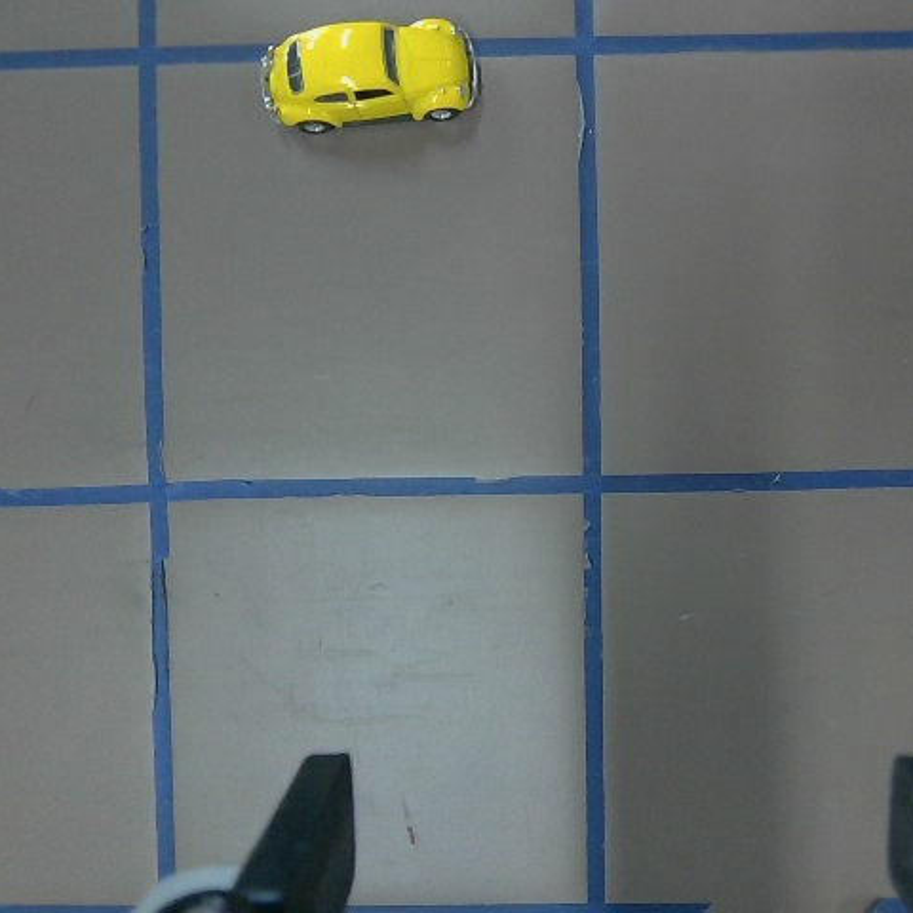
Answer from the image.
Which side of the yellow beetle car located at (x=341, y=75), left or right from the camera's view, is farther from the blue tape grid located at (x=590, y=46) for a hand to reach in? left
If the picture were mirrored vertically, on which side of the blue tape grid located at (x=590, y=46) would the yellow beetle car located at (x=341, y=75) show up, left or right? left
